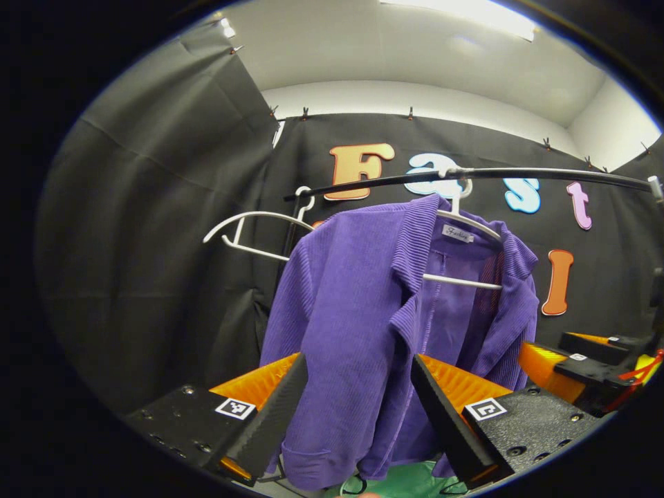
Q1. Which is further off, the point at x=226, y=333 or the purple corduroy jacket at x=364, y=304?
A1. The point at x=226, y=333 sits farther back.

Q2. What's the depth to the black rail at x=509, y=174?
A2. The camera is 217 millimeters from the black rail at x=509, y=174.

Q3. Estimate the camera's range to the point at x=244, y=124.
A3. 747 millimeters.

Q4. Estimate how far the point at x=428, y=129 lies from the black rail at x=509, y=174 in the physical scene.
A4. Around 772 millimeters, point to point.

